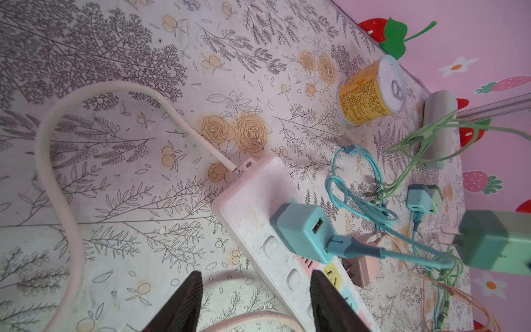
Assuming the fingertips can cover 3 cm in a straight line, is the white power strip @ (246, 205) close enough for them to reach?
no
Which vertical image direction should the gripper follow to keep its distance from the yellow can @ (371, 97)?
down
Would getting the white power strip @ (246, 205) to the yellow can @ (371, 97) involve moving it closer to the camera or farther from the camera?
farther
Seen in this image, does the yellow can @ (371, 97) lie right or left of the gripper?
right
